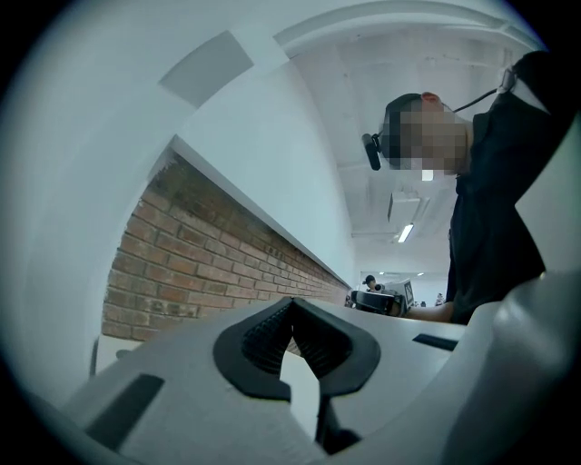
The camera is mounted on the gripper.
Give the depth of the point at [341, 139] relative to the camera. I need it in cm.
177.6 cm.
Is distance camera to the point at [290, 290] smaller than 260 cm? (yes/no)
Yes.
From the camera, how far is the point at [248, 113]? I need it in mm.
509 mm.
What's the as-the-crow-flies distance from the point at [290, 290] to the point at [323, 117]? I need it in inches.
83.8 in.
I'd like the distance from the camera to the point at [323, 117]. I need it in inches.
60.2 in.
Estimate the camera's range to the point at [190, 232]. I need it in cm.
47.0 cm.
